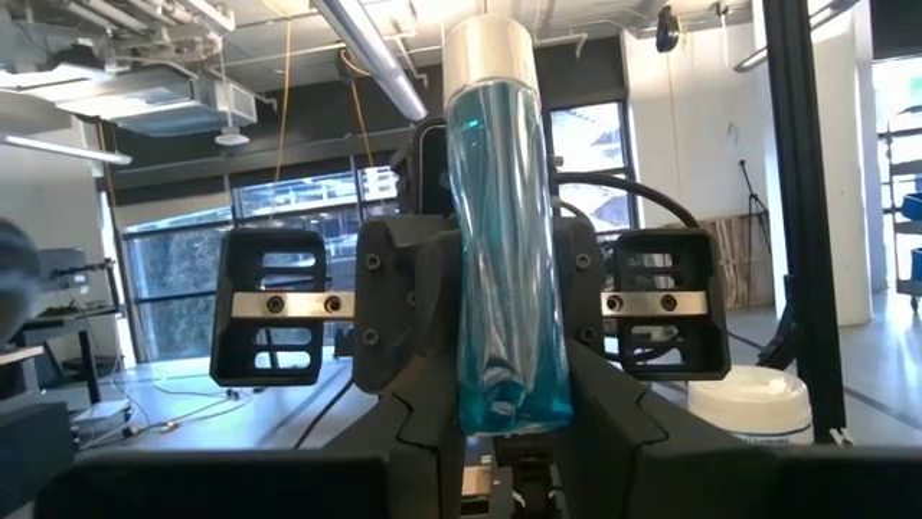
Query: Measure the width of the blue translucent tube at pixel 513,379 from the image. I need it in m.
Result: My estimate is 0.016 m.
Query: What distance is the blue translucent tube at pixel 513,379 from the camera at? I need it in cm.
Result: Around 7.7 cm.
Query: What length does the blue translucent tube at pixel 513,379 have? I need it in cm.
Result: Looks like 6.8 cm.
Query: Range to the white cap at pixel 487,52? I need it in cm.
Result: Somewhere near 9.9 cm.
